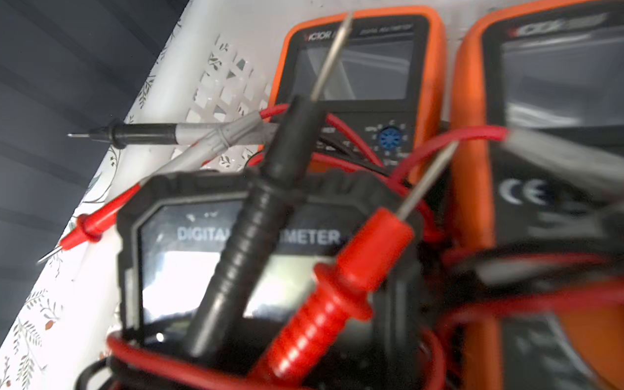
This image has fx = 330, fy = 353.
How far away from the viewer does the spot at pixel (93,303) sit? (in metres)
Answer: Somewhere near 0.146 m.
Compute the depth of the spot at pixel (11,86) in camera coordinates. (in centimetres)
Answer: It's 25.8 cm away.
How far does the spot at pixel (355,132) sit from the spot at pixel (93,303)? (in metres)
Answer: It comes to 0.145 m.
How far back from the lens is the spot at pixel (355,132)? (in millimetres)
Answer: Around 158 mm.
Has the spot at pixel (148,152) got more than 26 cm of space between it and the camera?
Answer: no
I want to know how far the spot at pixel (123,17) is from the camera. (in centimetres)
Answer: 32.6 cm, roughly.
